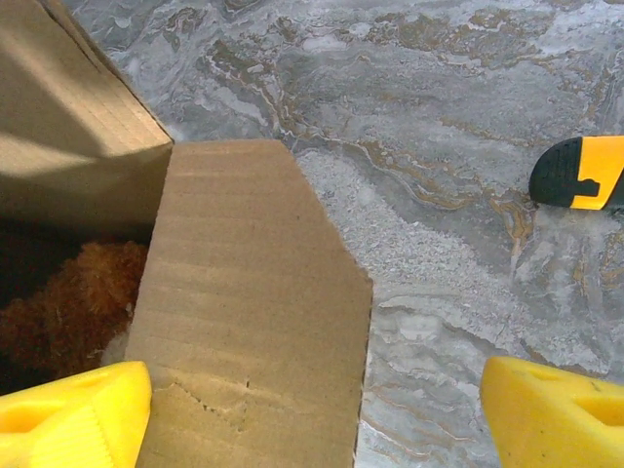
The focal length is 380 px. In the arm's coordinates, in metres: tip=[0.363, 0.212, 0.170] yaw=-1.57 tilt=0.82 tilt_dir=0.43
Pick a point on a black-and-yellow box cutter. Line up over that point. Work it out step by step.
Black-and-yellow box cutter: pixel (577, 175)
Where the gripper would land: (317, 378)
Gap right in the picture ≈ 0.092 m
Gap up in the picture ≈ 0.090 m
Picture right, in the arm's axes = (cos(yaw), sin(yaw)) = (cos(-1.57), sin(-1.57)) = (0.001, -1.000)
Picture up, in the arm's axes = (-sin(yaw), cos(yaw)) = (1.000, 0.001)
Move = gap right * picture right + gap up * picture up = 0.092 * (0.001, -1.000) + 0.090 * (1.000, 0.001) = (0.090, -0.092) m
Target = tip + move = (0.363, 0.212) + (0.090, -0.092) = (0.453, 0.120) m
Distance to move = sqrt(0.090^2 + (-0.092)^2) = 0.129 m
Lined up before the move (within 0.02 m)? 0.129 >= 0.02, so no
